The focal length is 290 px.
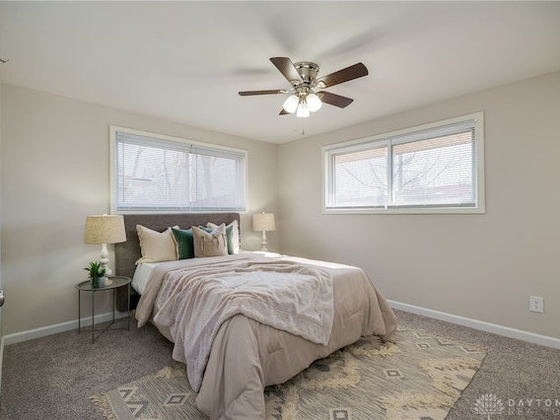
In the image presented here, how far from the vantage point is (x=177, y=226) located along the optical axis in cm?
367

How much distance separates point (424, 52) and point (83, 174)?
3.46 m

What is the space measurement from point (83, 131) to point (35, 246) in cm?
129

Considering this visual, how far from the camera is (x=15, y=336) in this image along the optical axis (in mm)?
2631

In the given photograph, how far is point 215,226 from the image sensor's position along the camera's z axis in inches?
151

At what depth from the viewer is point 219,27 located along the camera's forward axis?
196 cm

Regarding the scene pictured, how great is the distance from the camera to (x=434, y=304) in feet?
11.2

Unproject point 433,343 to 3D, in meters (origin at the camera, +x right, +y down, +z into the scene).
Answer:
(1.39, 1.22, 2.73)

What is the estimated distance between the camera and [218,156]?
172 inches

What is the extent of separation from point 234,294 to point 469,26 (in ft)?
7.88

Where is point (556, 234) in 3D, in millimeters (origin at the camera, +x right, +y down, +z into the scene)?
(2456, 216, 2710)

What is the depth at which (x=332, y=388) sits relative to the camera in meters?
2.00

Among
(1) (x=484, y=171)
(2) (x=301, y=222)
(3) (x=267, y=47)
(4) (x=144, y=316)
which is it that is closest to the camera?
(3) (x=267, y=47)

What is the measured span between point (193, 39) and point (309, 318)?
2167 millimetres

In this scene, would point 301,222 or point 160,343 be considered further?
point 301,222

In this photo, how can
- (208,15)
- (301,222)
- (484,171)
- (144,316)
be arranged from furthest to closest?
(301,222) > (484,171) > (144,316) > (208,15)

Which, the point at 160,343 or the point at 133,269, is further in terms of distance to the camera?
the point at 133,269

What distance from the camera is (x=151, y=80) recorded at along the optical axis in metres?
2.67

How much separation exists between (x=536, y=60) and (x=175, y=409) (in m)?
3.77

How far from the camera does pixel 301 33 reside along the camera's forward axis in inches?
80.6

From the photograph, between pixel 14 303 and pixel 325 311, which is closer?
pixel 325 311

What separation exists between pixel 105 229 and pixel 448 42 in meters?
3.31

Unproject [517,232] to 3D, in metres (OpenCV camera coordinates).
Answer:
(2.27, 0.21, 2.90)
